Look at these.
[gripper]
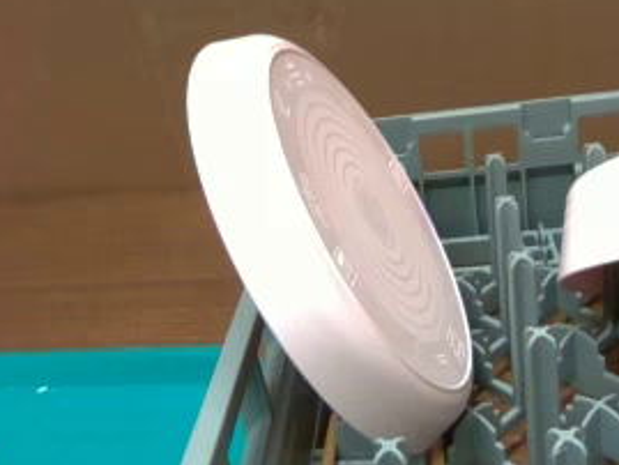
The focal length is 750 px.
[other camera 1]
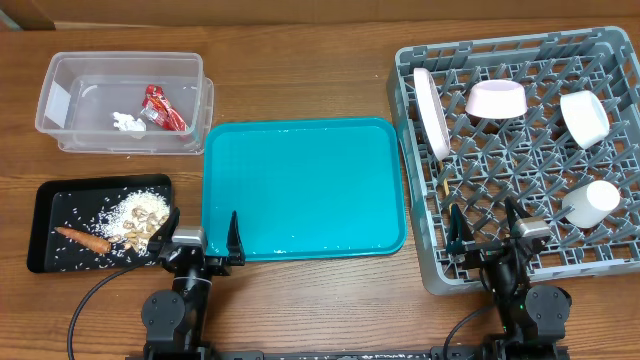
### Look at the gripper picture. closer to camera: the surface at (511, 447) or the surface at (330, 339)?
the surface at (330, 339)

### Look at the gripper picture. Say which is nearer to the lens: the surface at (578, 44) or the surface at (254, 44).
the surface at (254, 44)

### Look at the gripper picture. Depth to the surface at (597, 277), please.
31.0cm

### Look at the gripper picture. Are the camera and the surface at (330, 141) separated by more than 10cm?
yep

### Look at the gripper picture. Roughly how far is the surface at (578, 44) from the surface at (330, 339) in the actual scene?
42.0cm

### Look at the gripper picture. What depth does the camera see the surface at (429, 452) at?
30.7cm

